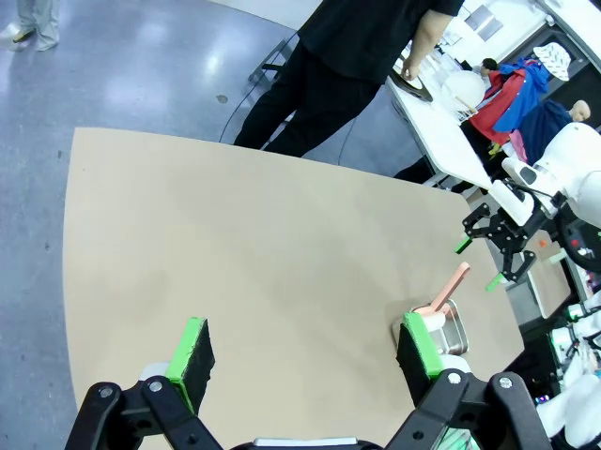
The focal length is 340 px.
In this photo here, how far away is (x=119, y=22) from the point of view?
67.90 inches

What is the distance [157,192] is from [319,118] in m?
0.779

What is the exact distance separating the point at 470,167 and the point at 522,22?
4.133 meters

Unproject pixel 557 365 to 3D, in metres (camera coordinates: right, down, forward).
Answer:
(1.457, 0.763, 1.421)

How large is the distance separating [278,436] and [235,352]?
0.127 metres

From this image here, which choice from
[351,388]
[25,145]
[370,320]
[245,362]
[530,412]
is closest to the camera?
[530,412]

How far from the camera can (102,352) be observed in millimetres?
320

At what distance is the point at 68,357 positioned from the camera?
0.868m

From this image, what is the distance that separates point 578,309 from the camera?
191.4 centimetres

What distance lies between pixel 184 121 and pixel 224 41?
3.426ft

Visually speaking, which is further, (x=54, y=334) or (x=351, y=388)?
(x=54, y=334)

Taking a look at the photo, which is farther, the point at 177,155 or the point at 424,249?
the point at 424,249

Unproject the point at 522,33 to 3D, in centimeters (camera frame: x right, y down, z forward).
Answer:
(318.8, -281.8, 352.5)

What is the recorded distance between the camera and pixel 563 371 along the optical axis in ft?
4.671

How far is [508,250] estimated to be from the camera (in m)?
0.493

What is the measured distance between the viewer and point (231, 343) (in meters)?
0.419

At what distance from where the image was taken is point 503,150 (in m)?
2.585

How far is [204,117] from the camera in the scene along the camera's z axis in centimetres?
175.2

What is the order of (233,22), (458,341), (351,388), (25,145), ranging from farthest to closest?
1. (233,22)
2. (25,145)
3. (458,341)
4. (351,388)

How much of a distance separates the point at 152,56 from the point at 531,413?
2226mm

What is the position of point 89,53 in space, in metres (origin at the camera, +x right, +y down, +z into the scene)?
(-1.182, -0.996, 1.480)

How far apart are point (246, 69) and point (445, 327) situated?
2162 millimetres

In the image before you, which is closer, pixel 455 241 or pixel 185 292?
pixel 185 292
